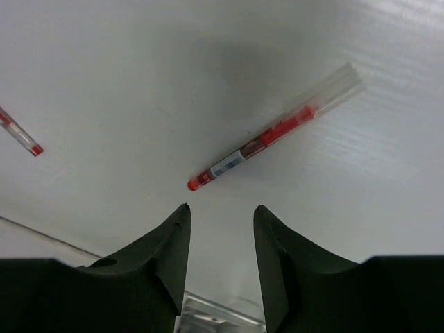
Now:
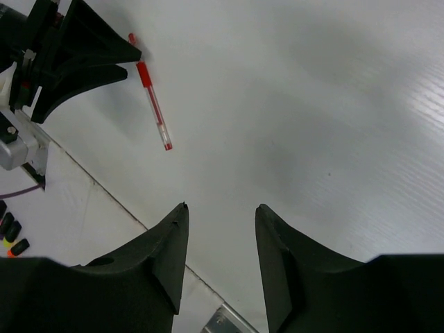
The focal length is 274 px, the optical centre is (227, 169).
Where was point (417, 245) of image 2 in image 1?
[380, 190]
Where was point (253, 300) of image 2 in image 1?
[217, 285]
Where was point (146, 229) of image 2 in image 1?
[71, 246]
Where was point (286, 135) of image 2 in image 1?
[172, 94]
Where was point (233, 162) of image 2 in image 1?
[124, 148]
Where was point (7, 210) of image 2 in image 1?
out of view
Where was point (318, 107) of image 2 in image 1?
[198, 37]
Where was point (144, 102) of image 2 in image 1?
out of view
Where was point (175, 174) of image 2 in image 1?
[65, 181]
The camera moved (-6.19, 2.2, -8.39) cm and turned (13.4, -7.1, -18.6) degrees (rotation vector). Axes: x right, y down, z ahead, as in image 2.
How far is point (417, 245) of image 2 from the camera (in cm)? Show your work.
Same point in image 1: (380, 190)
Lens distortion: small
With the camera's turn undone = (380, 190) rotated by (-13.4, 7.1, 18.6) degrees = (412, 323)
Parallax in y = 323 - 245 = 78 px
Pixels from centre = 323 - 169 = 154 px
Depth = (focal length * move down - pixels from centre * move ahead) / parallax = (274 * 2.2 - 154 * (-8.39)) / 78 = (602.8 - (-1292.06)) / 78 = 1894.86 / 78 = 24.3 cm
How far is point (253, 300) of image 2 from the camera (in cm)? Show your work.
Same point in image 1: (217, 285)
Lens distortion: small
With the camera's turn undone = (217, 285) rotated by (-13.4, 7.1, 18.6) degrees = (199, 363)
Parallax in y = 363 - 300 = 63 px
Pixels from centre = 363 - 169 = 194 px
Depth = (focal length * move down - pixels from centre * move ahead) / parallax = (274 * 2.2 - 194 * (-8.39)) / 63 = (602.8 - (-1627.66)) / 63 = 2230.46 / 63 = 35.4 cm
